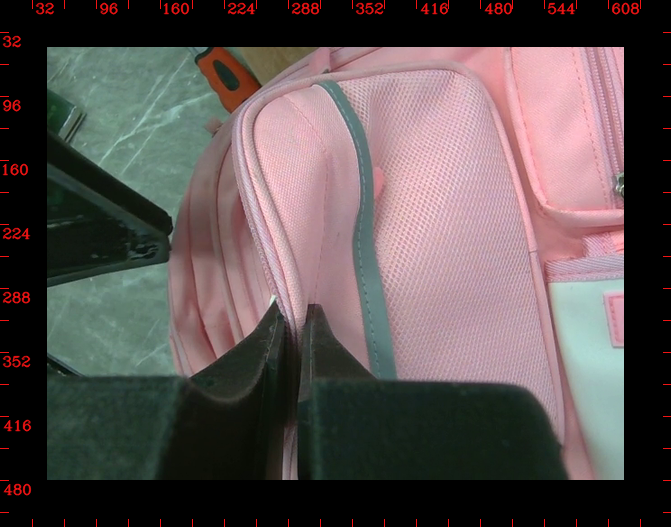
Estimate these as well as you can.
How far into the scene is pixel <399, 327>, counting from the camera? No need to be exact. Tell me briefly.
Looks like 167 millimetres.
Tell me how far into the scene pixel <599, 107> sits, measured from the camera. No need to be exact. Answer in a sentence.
Its depth is about 170 millimetres.
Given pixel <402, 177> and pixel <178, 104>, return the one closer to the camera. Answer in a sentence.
Pretty sure it's pixel <402, 177>.
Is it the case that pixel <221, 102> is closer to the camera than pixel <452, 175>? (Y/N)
N.
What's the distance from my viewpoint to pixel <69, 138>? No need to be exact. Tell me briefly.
393 millimetres, roughly.
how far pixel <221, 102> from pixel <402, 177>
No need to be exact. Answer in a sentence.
It's about 256 millimetres.
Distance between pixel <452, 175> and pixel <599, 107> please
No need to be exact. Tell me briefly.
Roughly 66 millimetres.
